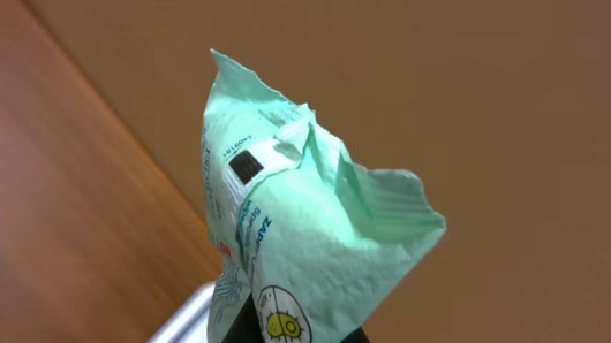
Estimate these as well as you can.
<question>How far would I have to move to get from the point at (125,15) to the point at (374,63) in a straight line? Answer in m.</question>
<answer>Straight line: 0.272 m.</answer>
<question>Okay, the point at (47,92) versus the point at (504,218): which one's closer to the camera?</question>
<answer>The point at (504,218) is nearer the lens.</answer>
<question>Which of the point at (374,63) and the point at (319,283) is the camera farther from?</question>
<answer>It's the point at (374,63).</answer>
